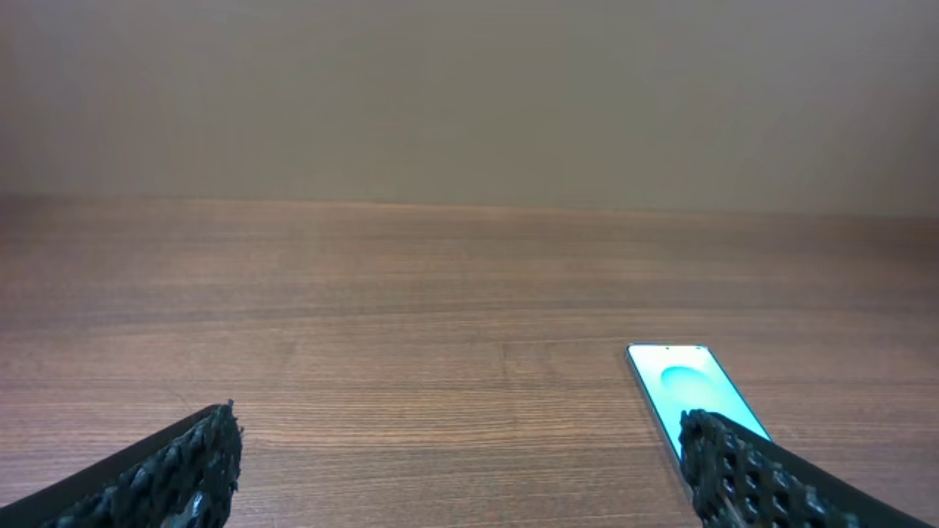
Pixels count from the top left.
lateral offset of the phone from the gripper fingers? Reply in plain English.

The lateral move that lines the hand up with the phone is 161 mm right.

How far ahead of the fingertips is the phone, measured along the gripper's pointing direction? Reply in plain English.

Along where the gripper points, the separation between its tips and the phone is 208 mm.

